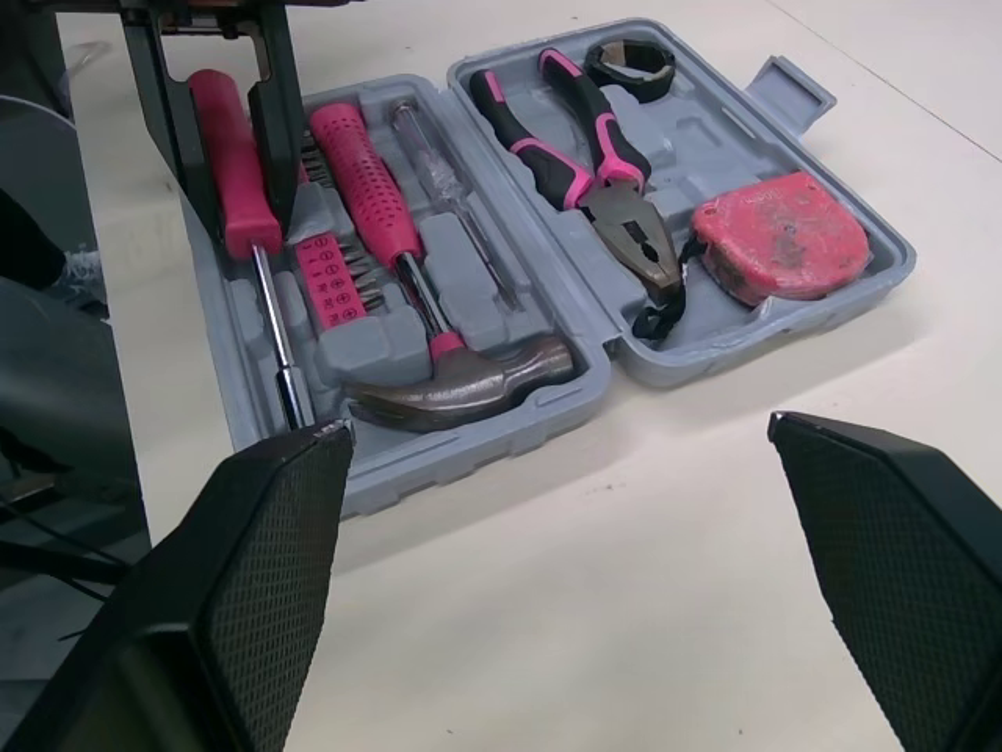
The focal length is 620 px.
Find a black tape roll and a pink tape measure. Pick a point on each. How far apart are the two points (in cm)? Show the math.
Black tape roll: pixel (630, 65), depth ≈ 32.7 cm
Pink tape measure: pixel (783, 235), depth ≈ 23.4 cm
Offset across the image ≈ 11.8 cm
Depth offset = 32.7 - 23.4 = 9.3 cm
Straight-line distance = √(offset across the image² + depth offset²) = √(11.8² + 9.3²) = 15.0 cm
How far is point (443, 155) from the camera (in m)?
0.278
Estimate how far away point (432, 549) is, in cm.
18.6
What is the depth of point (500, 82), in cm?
31.2
